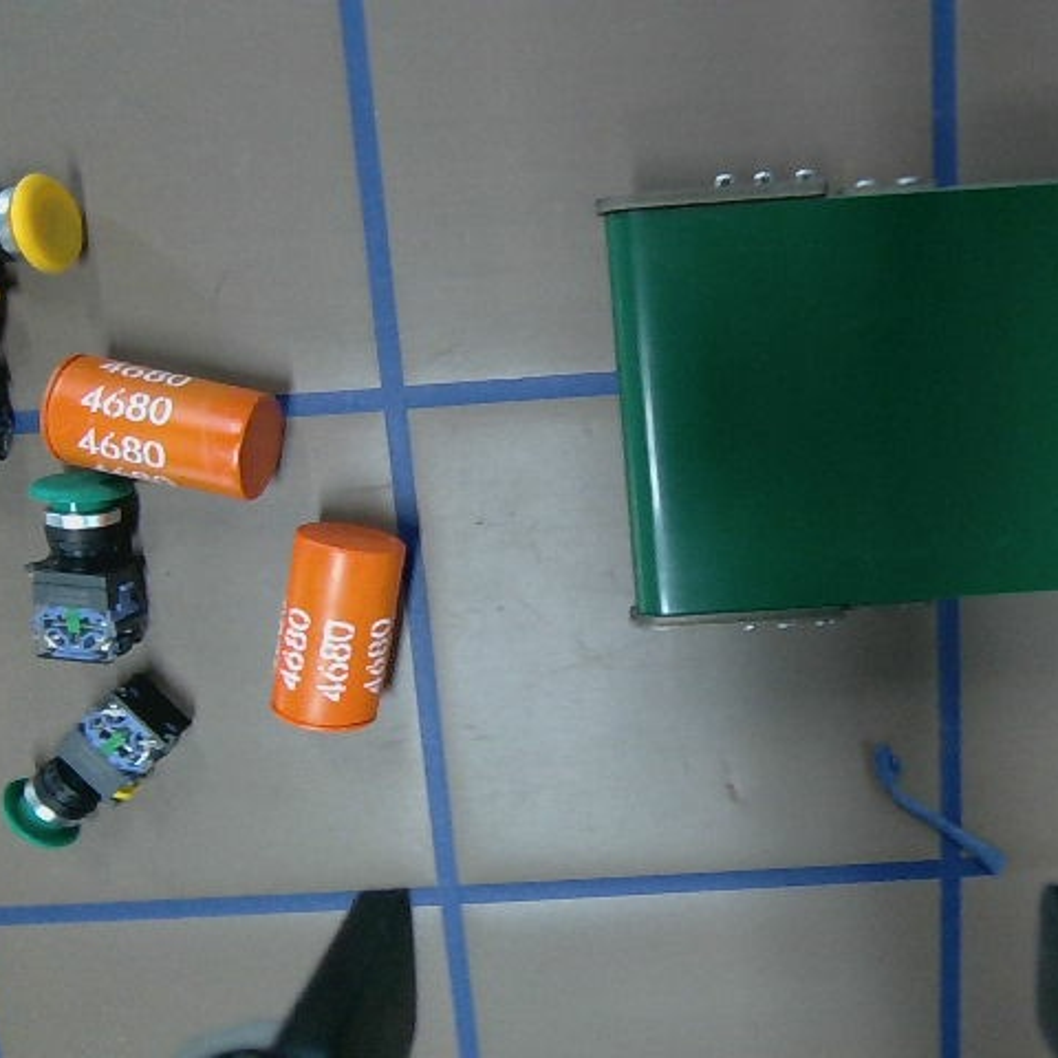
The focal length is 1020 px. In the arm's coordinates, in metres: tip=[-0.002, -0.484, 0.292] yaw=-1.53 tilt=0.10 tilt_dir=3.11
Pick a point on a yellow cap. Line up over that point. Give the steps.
Yellow cap: pixel (40, 214)
Where the gripper would land: (689, 561)
Offset right in the picture ≈ -0.257 m
Offset up in the picture ≈ 0.132 m
Picture right, in the arm's axes = (cos(yaw), sin(yaw)) = (cos(-1.53), sin(-1.53)) = (0.041, -0.999)
Picture up, in the arm's axes = (-sin(yaw), cos(yaw)) = (0.999, 0.041)
Move = offset right × picture right + offset up × picture up = -0.257 × (0.041, -0.999) + 0.132 × (0.999, 0.041) = (0.121, 0.262) m
Target = tip + move = (-0.002, -0.484) + (0.121, 0.262) = (0.119, -0.222) m
Length of the move = √(0.121² + 0.262²) = 0.289 m
Lined up before moving (within 0.02 m)? 0.289 ≥ 0.02, so no
